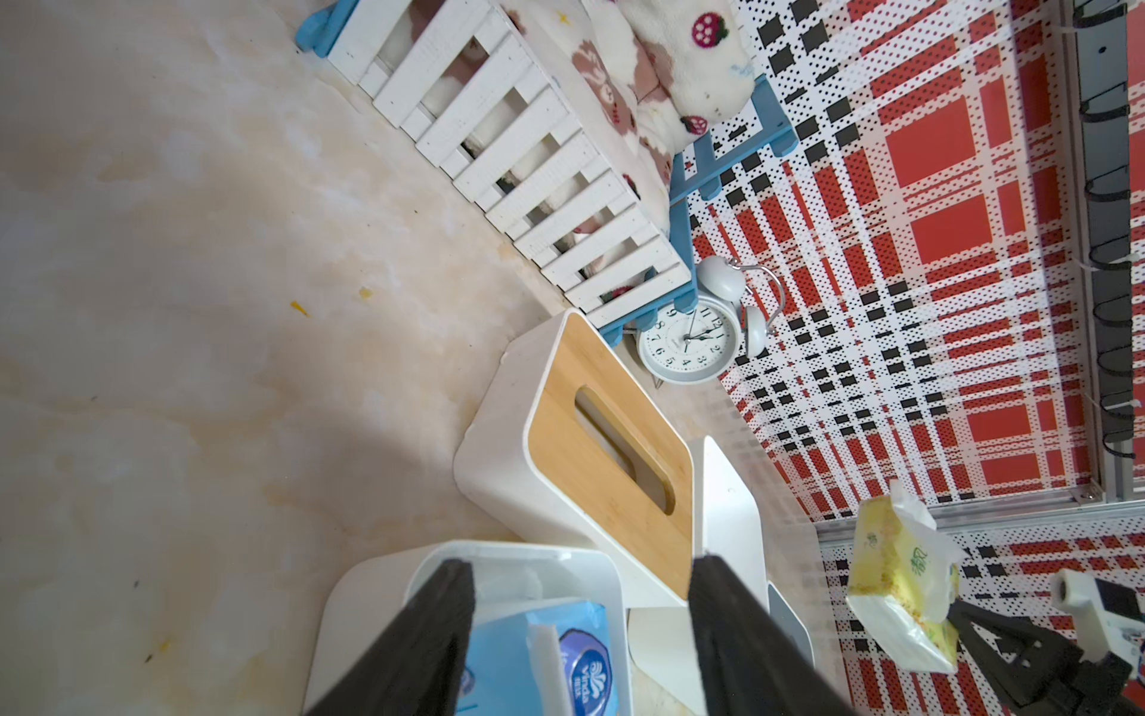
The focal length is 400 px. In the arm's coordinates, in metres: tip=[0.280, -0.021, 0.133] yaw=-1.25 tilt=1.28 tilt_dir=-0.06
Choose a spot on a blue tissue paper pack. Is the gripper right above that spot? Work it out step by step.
Blue tissue paper pack: at (507, 669)
Going straight down, the gripper lands at: (353, 612)
Offset right in the picture ≈ 0.038 m
Offset up in the picture ≈ -0.017 m
Picture right, in the arm's axes = (cos(yaw), sin(yaw)) = (cos(-1.25), sin(-1.25)) = (0.315, -0.949)
Picture up, in the arm's axes = (-sin(yaw), cos(yaw)) = (0.949, 0.315)
Move = offset right · picture right + offset up · picture up = 0.038 · (0.315, -0.949) + (-0.017) · (0.949, 0.315) = (-0.004, -0.041) m
New position = tip + move = (0.280, -0.021) + (-0.004, -0.041) = (0.276, -0.062) m
Length of the move = √((-0.004)² + (-0.041)²) = 0.041 m
Lined up (within 0.02 m)? 0.041 ≥ 0.02, so no
